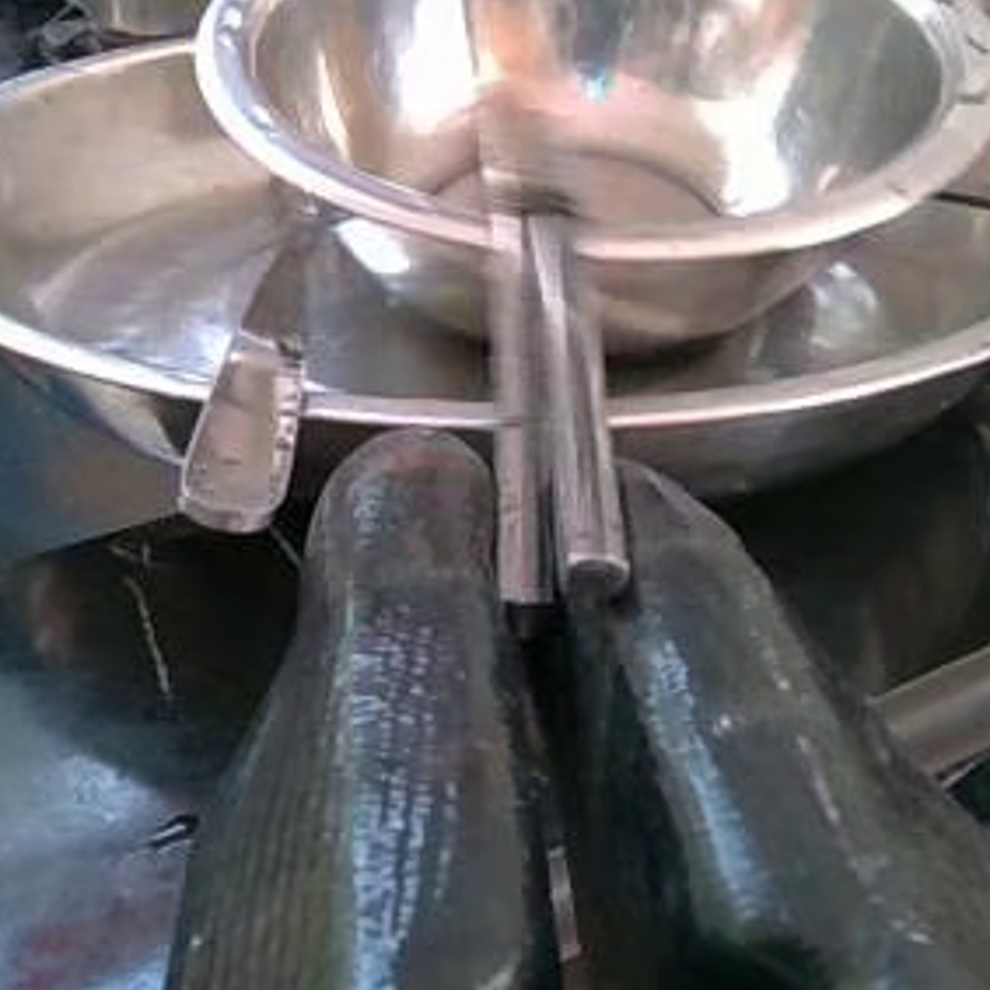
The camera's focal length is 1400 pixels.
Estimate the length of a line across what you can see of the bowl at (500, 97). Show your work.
Physical span ≈ 10.1 cm
Edge pixels: (196, 53), (968, 166)
Span in the image = √((968 − 196)² + (166 − 53)²) = 780 px
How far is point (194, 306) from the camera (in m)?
0.232
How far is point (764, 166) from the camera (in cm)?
21.7
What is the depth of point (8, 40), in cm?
44.3
